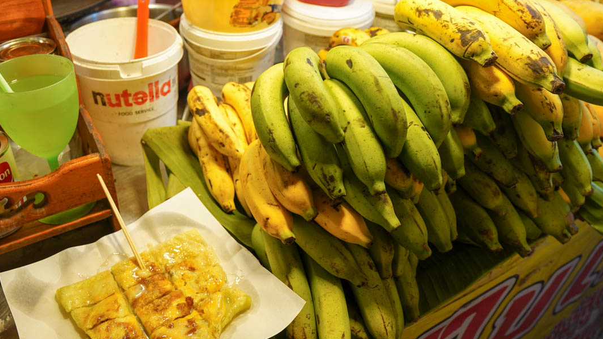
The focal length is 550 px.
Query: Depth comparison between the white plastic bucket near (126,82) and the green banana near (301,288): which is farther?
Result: The white plastic bucket.
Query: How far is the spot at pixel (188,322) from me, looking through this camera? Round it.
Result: 47 centimetres.
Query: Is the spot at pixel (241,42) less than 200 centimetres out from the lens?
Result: Yep.
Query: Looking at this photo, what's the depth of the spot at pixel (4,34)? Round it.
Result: 61 centimetres.
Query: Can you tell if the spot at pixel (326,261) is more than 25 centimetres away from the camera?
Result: Yep.
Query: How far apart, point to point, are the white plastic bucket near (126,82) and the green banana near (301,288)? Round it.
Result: 30 centimetres.
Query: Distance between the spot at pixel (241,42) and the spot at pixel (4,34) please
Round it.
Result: 27 centimetres.
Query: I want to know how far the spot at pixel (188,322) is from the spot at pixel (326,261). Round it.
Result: 13 centimetres.
